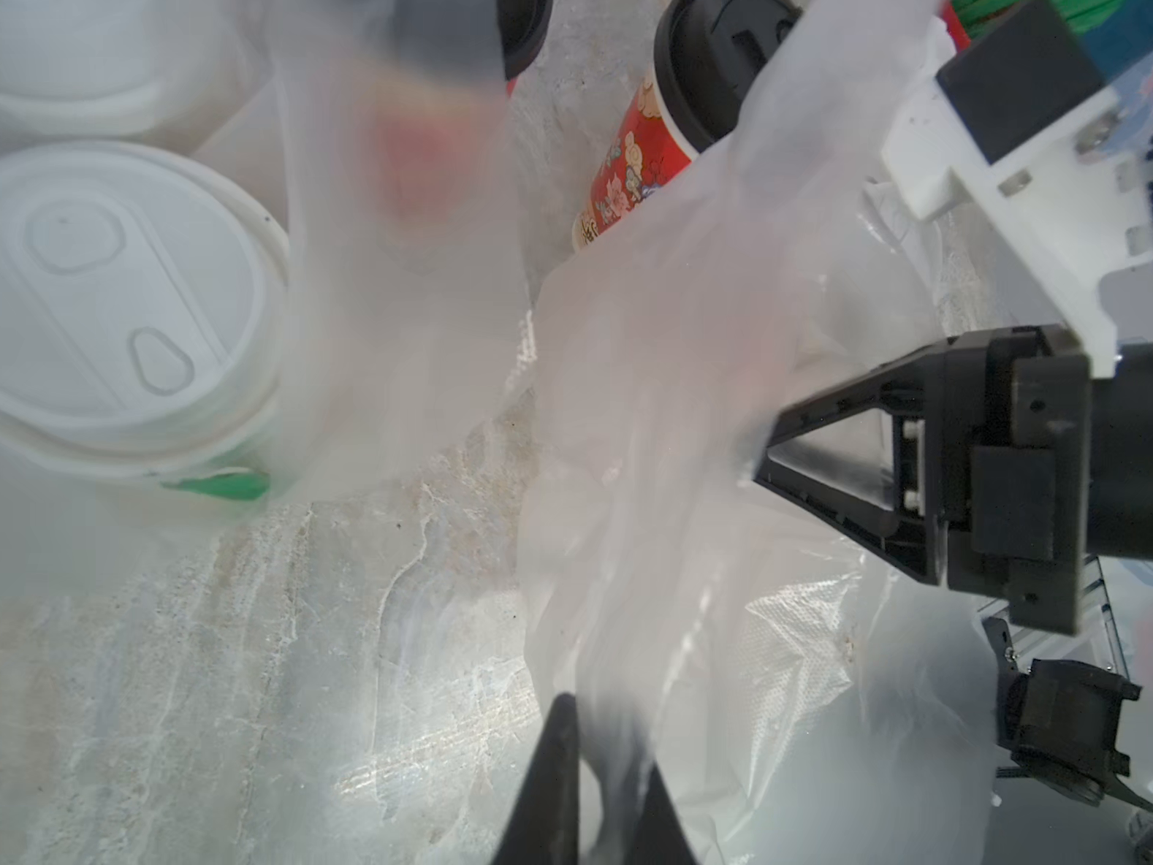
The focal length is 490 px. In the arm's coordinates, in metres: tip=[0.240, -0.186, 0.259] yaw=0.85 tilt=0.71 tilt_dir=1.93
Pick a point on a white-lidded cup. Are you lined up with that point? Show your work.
White-lidded cup: pixel (91, 306)
Spot straight below the gripper: (456, 570)
Offset right in the image: about -0.112 m
Offset up in the image: about 0.084 m
Image right, in the arm's axes = (cos(yaw), sin(yaw)) = (cos(0.85), sin(0.85)) = (0.660, 0.751)
Image up, in the arm's axes = (-sin(yaw), cos(yaw)) = (-0.751, 0.660)
Move = offset right * image right + offset up * image up = -0.112 * (0.660, 0.751) + 0.084 * (-0.751, 0.660) = (-0.137, -0.029) m
Goal = tip + move = (0.240, -0.186) + (-0.137, -0.029) = (0.103, -0.215) m
Distance to move = sqrt((-0.137)^2 + (-0.029)^2) = 0.140 m
Lined up (within 0.02 m)? 0.140 >= 0.02, so no
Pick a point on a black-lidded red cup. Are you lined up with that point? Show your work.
Black-lidded red cup: pixel (637, 172)
Spot straight below the gripper: (456, 570)
Offset right in the image: about 0.074 m
Offset up in the image: about 0.207 m
Image right, in the arm's axes = (cos(yaw), sin(yaw)) = (cos(0.85), sin(0.85)) = (0.660, 0.751)
Image up, in the arm's axes = (-sin(yaw), cos(yaw)) = (-0.751, 0.660)
Move = offset right * image right + offset up * image up = 0.074 * (0.660, 0.751) + 0.207 * (-0.751, 0.660) = (-0.107, 0.192) m
Goal = tip + move = (0.240, -0.186) + (-0.107, 0.192) = (0.133, 0.006) m
Distance to move = sqrt((-0.107)^2 + 0.192^2) = 0.220 m
Lined up (within 0.02 m)? 0.220 >= 0.02, so no
